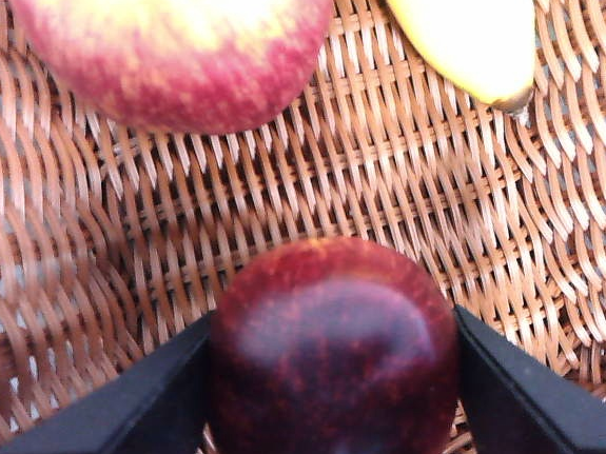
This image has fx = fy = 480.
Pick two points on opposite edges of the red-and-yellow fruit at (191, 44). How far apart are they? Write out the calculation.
Actual size: about 5.9 cm
Opposite edges: (33, 44), (320, 44)
Size in pixels = 320 - 33 = 287 px
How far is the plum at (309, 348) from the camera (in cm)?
10.1
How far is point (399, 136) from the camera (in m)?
0.160
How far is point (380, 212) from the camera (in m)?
0.157
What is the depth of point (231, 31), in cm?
9.3
